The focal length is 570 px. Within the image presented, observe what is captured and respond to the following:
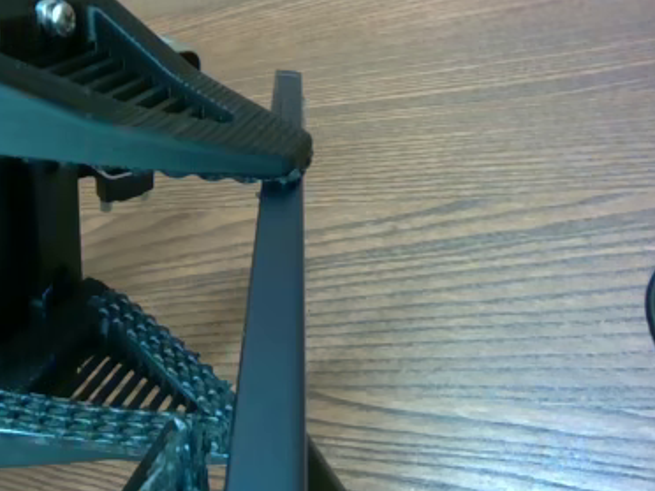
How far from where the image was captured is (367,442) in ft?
0.90

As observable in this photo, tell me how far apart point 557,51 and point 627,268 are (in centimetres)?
16.9

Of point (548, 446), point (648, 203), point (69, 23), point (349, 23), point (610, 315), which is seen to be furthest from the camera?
point (349, 23)

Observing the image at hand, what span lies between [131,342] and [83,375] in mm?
16

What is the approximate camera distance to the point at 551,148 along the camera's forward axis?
35.1 cm

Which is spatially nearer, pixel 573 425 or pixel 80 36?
pixel 80 36

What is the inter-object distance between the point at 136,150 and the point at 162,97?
0.072 feet

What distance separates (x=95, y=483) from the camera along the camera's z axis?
28.8cm

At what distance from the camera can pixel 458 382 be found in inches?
11.14

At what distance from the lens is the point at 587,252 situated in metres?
0.31

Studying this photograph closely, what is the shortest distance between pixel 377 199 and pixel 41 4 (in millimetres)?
264

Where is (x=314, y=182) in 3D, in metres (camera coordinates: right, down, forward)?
(-0.009, -0.041, 0.375)

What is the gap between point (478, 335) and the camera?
0.29m

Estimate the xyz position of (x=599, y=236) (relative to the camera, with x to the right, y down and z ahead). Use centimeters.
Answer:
(13.8, -0.5, 31.3)

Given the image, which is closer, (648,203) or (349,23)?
(648,203)

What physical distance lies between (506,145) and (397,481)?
8.13 inches

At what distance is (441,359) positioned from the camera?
0.29 metres

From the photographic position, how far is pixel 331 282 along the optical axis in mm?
329

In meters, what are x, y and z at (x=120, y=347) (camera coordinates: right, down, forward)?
(-0.062, 0.031, 0.165)

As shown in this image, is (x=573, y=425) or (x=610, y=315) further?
(x=610, y=315)

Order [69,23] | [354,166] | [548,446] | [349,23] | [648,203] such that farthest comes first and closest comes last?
[349,23]
[354,166]
[648,203]
[548,446]
[69,23]

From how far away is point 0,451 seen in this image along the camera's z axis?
0.13 m

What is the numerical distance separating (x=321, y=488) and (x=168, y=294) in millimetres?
295
